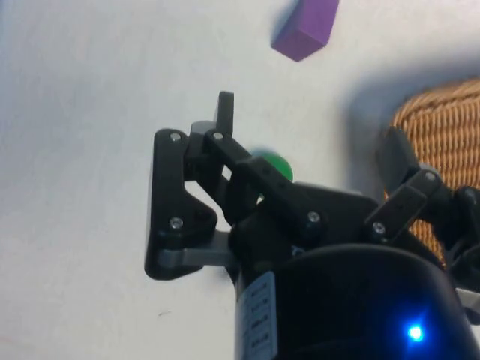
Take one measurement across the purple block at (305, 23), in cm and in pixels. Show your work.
Actual span ~ 3.4 cm
Edges: (291, 15), (329, 38)
Span in the image = sqrt((329 - 291)**2 + (38 - 15)**2) = 44 px
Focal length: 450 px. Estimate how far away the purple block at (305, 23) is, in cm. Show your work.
Distance from the camera = focal length * actual span / span in the image = 450 * 3.4 / 44 = 34.8 cm
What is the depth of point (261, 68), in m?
0.38
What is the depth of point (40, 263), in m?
0.49
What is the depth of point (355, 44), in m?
0.38
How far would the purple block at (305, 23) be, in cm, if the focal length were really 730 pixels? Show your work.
Distance from the camera = focal length * actual span / span in the image = 730 * 3.4 / 44 = 56.4 cm
